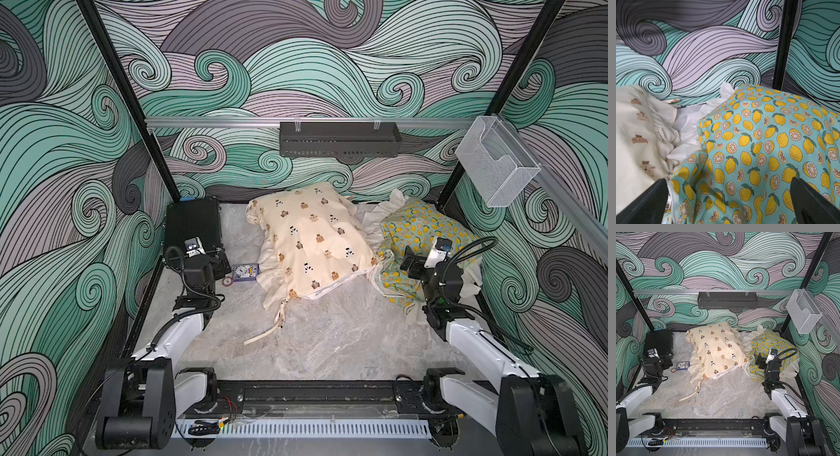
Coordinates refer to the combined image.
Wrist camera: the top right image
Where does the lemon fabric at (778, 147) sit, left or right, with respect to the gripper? right
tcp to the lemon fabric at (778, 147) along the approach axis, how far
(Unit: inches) 4.5 inches
